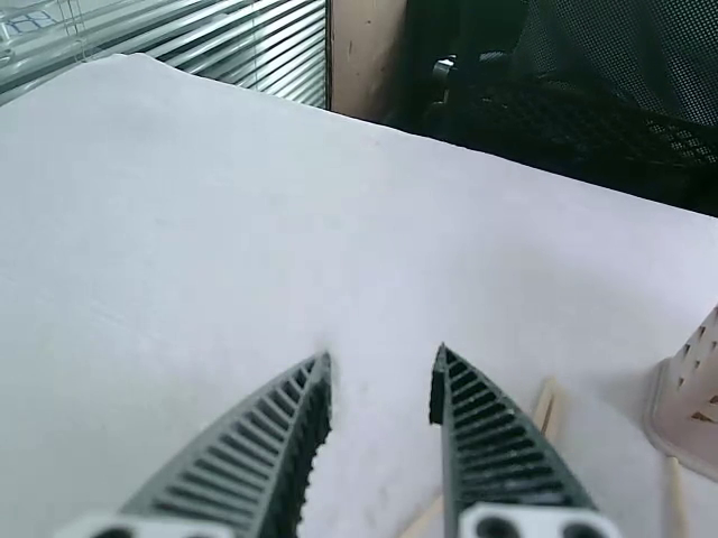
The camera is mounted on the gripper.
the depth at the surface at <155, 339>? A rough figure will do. 29 cm
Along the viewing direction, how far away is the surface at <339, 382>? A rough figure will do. 28 cm
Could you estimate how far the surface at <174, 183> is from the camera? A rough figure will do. 41 cm
